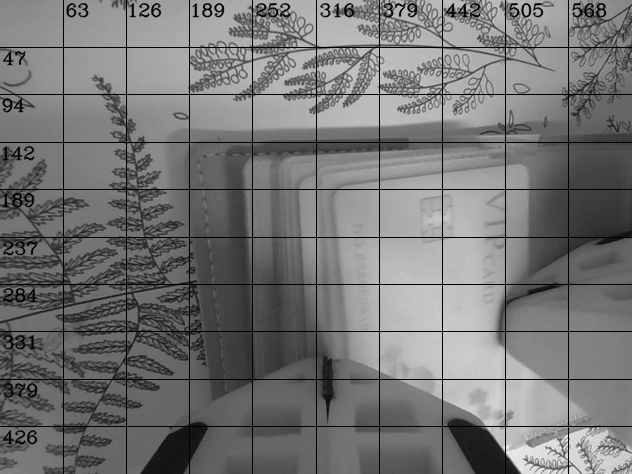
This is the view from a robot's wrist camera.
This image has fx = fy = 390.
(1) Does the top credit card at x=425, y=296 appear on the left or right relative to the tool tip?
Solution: Right.
